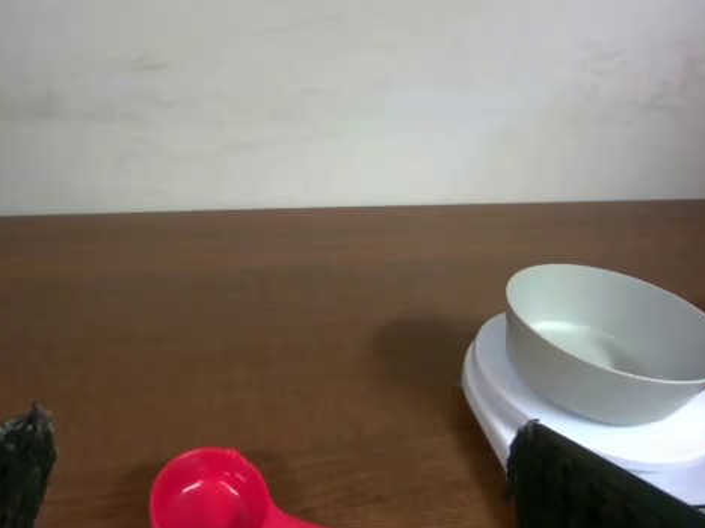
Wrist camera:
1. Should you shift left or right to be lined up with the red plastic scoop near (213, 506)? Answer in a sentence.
Aligning the TCP with the red plastic scoop near (213, 506) requires a shift to the left.
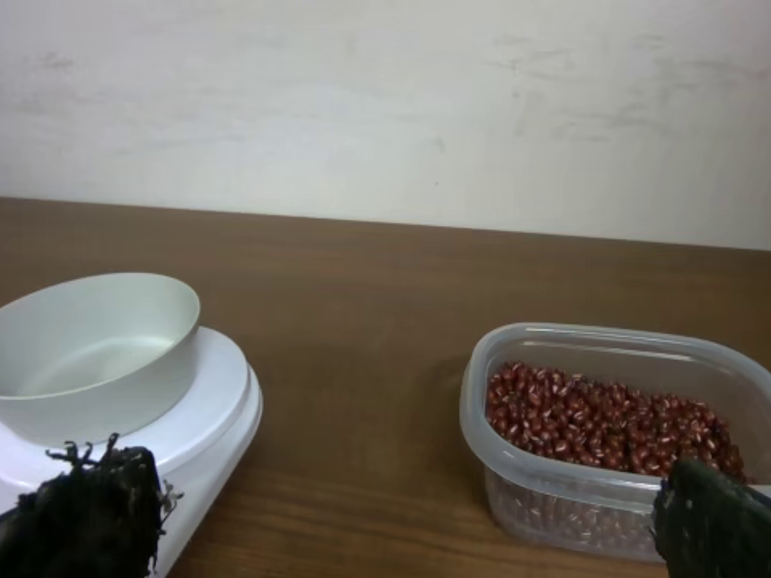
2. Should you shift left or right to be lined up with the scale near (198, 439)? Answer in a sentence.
Aligning the TCP with the scale near (198, 439) requires a shift to the left.
